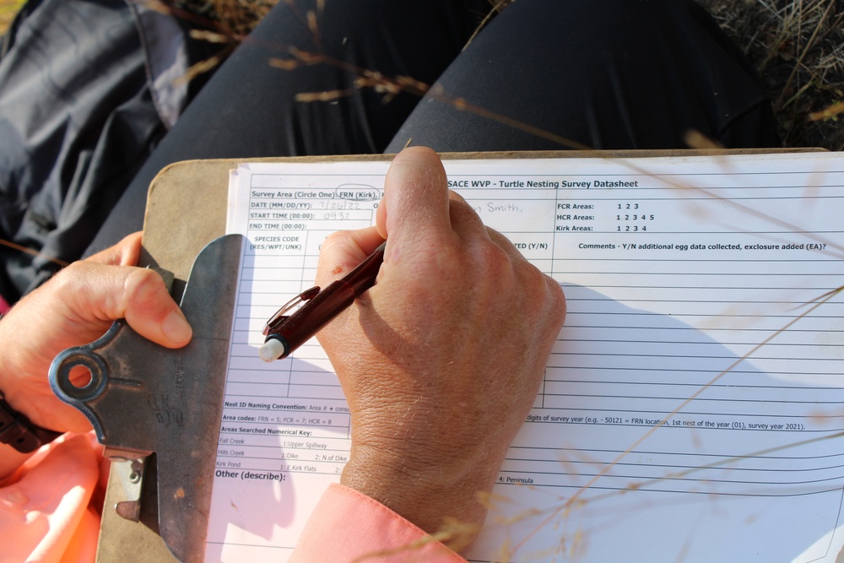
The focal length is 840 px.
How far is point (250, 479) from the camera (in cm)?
36.5
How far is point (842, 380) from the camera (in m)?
0.332
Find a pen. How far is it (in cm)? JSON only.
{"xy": [317, 308], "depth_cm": 29.8}
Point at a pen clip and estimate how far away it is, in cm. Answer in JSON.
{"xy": [289, 309], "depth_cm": 32.4}
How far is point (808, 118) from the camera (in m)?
0.461
